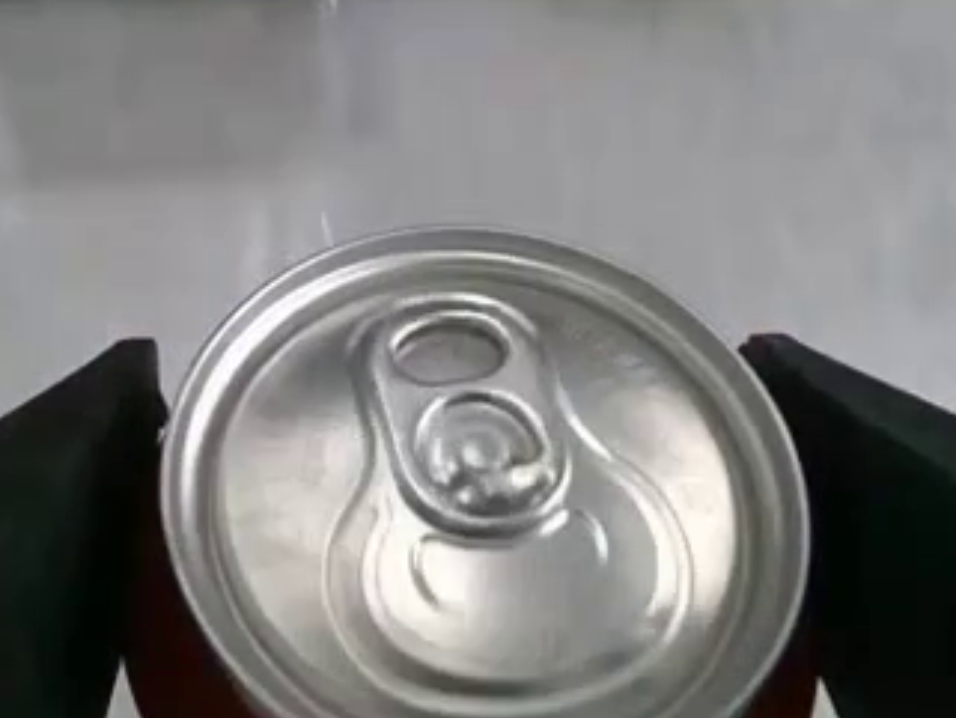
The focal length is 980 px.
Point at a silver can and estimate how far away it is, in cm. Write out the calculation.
Position in the image: (486, 510)
Endpoints: (165, 487), (799, 487)
Span in the image = 799 - 165 = 634 px
True span ≈ 5.2 cm
Distance from the camera = focal length * true span / span in the image = 980 * 5.2 / 634 = 8.0 cm
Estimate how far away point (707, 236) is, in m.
0.32
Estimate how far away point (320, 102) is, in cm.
39.4
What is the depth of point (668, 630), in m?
0.07
